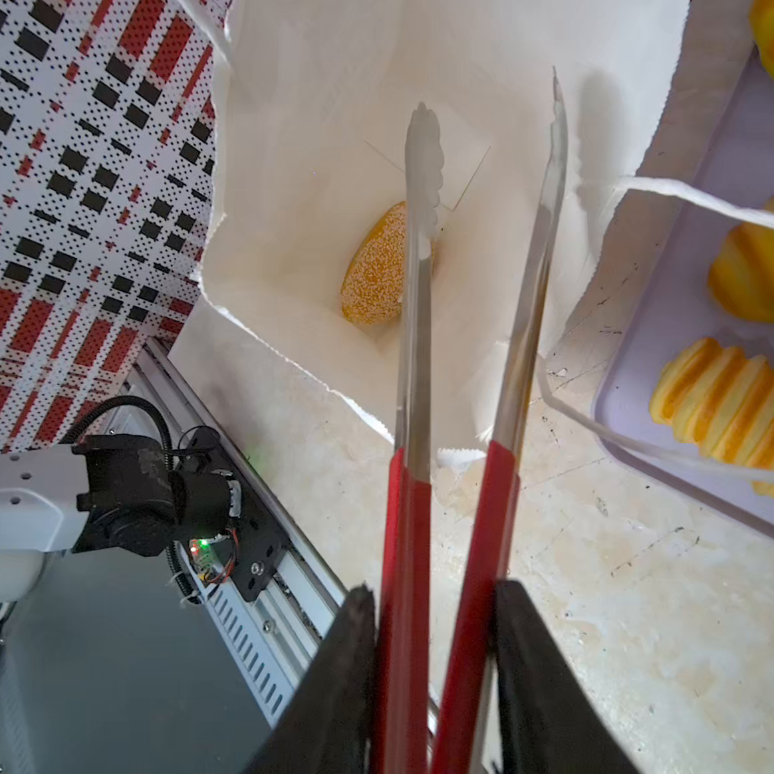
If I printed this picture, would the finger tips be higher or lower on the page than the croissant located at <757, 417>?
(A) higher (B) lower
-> B
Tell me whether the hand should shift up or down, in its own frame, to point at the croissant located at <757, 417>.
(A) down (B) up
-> A
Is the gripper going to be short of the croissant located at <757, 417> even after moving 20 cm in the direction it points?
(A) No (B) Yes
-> A
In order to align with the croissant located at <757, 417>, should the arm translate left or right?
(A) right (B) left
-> A
